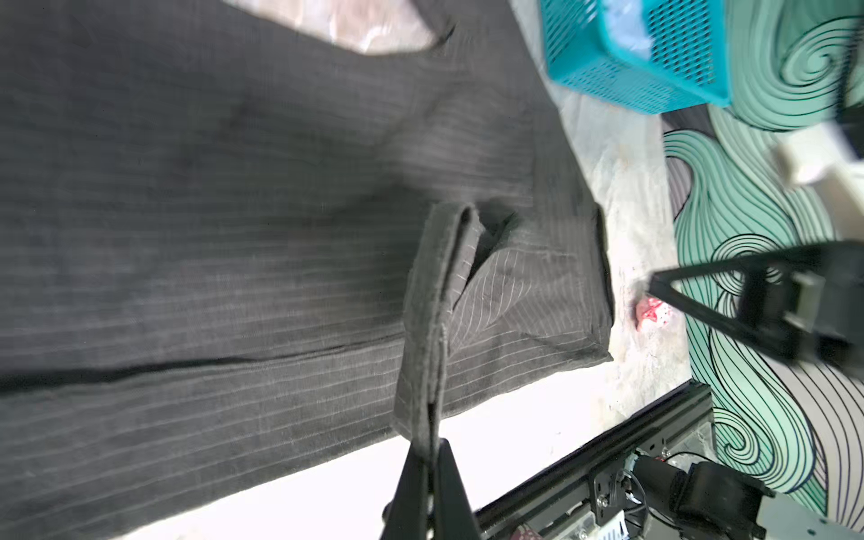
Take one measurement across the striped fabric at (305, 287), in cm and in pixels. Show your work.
True size ≈ 35.5 cm
Opposite edges: (305, 36), (305, 466)
Size in the image = 466 - 36 = 430 px
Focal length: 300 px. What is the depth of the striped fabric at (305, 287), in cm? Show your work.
Depth = focal length * true size / size in the image = 300 * 35.5 / 430 = 24.8 cm
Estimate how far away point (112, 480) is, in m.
0.200
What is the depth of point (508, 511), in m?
0.358
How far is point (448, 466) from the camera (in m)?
0.078
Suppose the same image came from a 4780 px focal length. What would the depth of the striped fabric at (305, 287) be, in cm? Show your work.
Depth = focal length * true size / size in the image = 4780 * 35.5 / 430 = 394.6 cm
